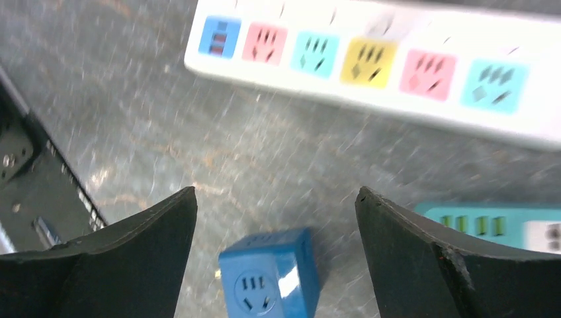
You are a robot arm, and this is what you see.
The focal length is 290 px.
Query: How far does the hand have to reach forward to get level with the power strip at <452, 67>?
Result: 9.1 centimeters along the approach axis.
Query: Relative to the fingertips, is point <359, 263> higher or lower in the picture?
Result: Point <359, 263> is lower in the picture.
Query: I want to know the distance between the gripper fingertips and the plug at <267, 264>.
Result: approx 7.4 centimeters
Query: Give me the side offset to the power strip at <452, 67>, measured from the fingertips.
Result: Roughly 12.1 centimeters to the right for the power strip at <452, 67>.
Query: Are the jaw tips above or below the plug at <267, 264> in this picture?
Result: In the picture, the jaw tips are above the plug at <267, 264>.
